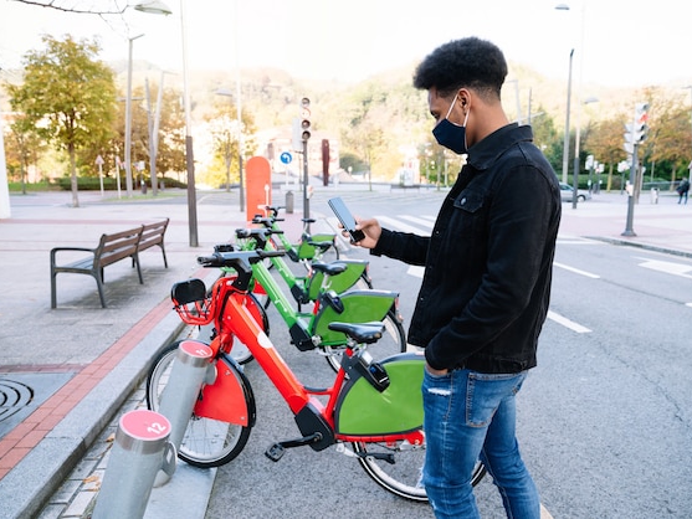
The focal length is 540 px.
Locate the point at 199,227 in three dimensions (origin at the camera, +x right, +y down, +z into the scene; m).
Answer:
(-4.43, -0.96, 16.60)

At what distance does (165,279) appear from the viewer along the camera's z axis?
8252 mm

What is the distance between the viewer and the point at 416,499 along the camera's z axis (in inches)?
113

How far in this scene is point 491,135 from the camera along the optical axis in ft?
5.49

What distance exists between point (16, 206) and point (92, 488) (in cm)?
2863

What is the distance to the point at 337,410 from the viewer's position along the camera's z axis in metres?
2.74

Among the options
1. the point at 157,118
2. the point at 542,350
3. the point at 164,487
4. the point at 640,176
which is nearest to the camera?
the point at 164,487

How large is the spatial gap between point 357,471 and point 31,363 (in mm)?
3066

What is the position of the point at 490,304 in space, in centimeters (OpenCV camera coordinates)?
(41, 13, 155)

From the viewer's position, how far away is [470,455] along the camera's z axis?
1.81m

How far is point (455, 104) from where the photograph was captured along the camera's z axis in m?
1.73

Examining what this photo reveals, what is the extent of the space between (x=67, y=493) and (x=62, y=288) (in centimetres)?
532

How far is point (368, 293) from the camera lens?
4.23m

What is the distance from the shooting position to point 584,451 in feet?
11.1

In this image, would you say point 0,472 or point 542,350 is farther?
point 542,350

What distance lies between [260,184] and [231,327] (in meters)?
13.1

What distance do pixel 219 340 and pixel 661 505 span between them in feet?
8.17

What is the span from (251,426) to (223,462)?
352 millimetres

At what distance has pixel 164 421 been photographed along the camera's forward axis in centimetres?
188

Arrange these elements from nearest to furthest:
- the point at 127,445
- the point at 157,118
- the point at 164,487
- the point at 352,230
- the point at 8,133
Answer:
the point at 127,445, the point at 352,230, the point at 164,487, the point at 157,118, the point at 8,133

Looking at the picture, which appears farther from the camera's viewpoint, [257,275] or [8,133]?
[8,133]

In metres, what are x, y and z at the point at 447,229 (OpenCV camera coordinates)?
(0.32, -0.10, 1.72)

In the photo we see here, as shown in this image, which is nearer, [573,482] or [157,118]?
[573,482]
